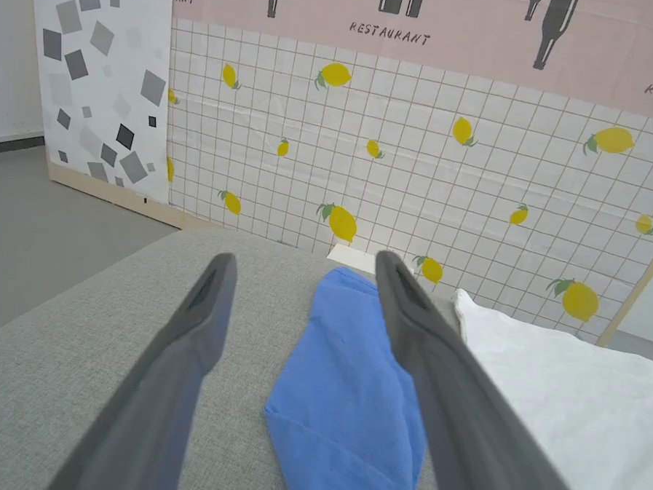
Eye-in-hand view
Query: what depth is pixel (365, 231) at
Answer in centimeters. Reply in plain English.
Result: The camera sees pixel (365, 231) at a depth of 97.5 centimeters.
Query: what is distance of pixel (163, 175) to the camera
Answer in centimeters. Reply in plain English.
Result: Relative to the camera, pixel (163, 175) sits at a depth of 109.9 centimeters.
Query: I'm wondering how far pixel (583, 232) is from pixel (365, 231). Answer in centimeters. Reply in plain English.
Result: Pixel (365, 231) and pixel (583, 232) sit about 48.2 centimeters from each other.
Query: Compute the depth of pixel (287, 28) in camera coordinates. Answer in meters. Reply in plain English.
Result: From where the picture was taken, pixel (287, 28) is about 0.830 meters away.
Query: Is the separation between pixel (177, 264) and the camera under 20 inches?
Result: yes
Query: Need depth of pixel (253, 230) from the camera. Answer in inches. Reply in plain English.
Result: Pixel (253, 230) appears at a camera distance of 42.3 inches.
